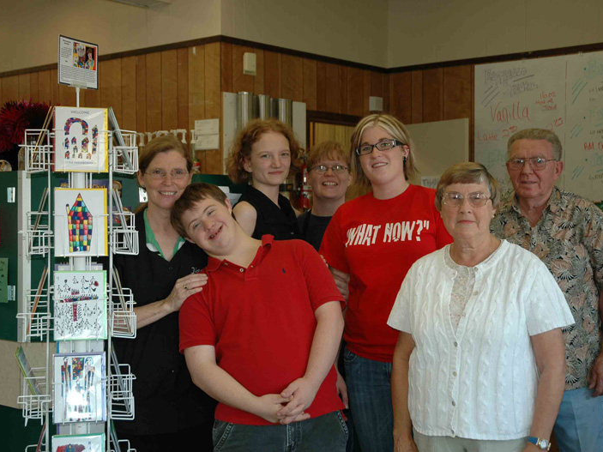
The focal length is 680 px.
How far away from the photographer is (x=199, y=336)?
200 cm

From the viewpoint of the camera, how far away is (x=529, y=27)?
5.82m

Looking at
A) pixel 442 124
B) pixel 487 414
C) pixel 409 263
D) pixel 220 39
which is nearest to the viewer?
pixel 487 414

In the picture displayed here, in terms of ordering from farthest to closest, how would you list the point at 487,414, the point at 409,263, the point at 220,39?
the point at 220,39 > the point at 409,263 > the point at 487,414

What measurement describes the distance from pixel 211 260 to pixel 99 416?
560mm

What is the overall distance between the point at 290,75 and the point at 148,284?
3912 mm

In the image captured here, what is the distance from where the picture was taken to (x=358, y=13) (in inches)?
249

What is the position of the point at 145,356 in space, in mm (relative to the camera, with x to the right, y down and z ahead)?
(-500, 417, 2178)

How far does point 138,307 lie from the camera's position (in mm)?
2140

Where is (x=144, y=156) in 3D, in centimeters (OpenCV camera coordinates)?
(-54, -24, 234)

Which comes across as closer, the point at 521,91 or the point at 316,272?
the point at 316,272

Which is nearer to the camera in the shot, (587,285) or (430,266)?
(430,266)

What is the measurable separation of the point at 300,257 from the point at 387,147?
552mm

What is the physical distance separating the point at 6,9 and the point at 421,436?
6.60m

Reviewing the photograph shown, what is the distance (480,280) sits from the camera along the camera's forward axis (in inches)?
73.9

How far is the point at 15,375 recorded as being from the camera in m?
3.25

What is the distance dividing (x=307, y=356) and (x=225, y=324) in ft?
0.86

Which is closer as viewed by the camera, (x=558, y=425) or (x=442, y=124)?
(x=558, y=425)

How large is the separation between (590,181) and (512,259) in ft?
13.2

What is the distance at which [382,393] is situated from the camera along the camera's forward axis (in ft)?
7.54

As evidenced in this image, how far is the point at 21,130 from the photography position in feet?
10.3

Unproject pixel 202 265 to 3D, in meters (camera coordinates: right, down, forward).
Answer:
(-0.33, 0.13, 2.25)

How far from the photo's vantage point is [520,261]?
185cm
